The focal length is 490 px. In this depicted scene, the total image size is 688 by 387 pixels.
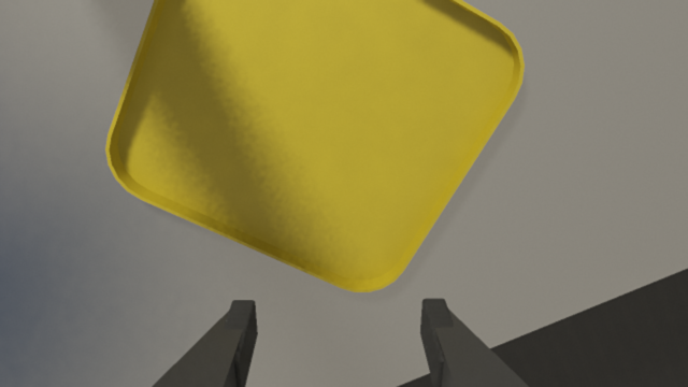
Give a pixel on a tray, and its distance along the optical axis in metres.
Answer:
(313, 123), 0.429 metres

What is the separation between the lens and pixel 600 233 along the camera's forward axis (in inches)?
18.54

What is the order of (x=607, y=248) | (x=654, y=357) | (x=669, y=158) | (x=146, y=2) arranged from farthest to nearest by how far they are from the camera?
(x=654, y=357)
(x=607, y=248)
(x=669, y=158)
(x=146, y=2)

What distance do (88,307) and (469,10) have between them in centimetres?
46.5

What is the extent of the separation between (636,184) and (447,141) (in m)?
0.184

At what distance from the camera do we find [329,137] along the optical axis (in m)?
0.433

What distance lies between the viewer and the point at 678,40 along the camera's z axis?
0.405m

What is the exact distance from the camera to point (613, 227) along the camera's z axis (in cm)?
46.8

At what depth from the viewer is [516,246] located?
0.476 m

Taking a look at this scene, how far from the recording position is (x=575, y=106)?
425mm

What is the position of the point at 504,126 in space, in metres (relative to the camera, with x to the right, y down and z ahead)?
(0.143, -0.060, 0.432)

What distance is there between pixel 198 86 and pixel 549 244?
36.0 cm

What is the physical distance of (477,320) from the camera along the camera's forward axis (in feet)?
1.669

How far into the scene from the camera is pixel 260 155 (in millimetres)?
440

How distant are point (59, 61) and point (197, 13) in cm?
12.8

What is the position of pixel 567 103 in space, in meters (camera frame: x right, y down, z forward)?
(0.195, -0.078, 0.424)

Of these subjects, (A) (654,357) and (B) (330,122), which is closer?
(B) (330,122)

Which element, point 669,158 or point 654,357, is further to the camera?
point 654,357
